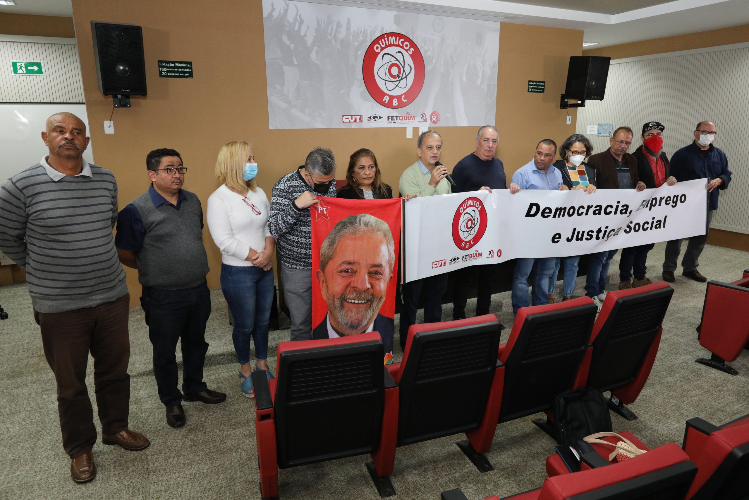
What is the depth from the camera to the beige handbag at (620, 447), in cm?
194.5
